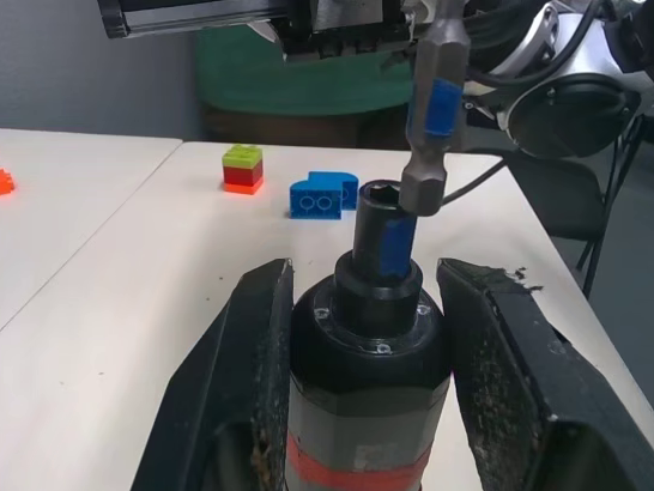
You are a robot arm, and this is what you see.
The spot at (461,231) further away than the spot at (485,110)?
Options: Yes | No
Yes
The spot at (205,17) further away than the spot at (627,46)?
Options: Yes | No
No
The spot at (256,189) further away than the spot at (279,350)?
Options: Yes | No
Yes
